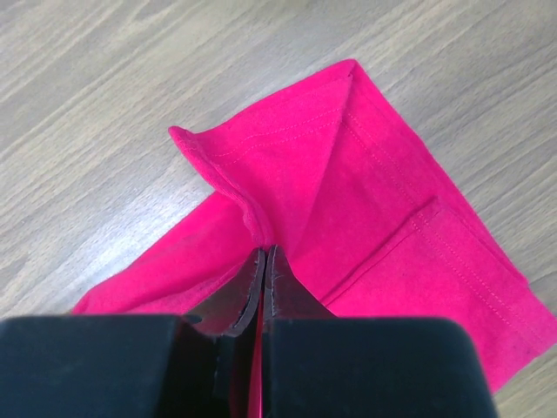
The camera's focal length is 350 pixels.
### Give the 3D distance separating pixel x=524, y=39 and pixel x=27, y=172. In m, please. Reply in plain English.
Somewhere around 0.314 m.

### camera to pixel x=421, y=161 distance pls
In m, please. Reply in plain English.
Estimated at 0.207 m.

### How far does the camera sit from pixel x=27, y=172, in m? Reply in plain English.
The depth is 0.213 m.

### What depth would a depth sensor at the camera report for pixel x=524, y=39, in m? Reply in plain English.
The camera is 0.203 m from pixel x=524, y=39.

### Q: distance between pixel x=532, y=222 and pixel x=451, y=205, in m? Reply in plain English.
I'd say 0.053 m.

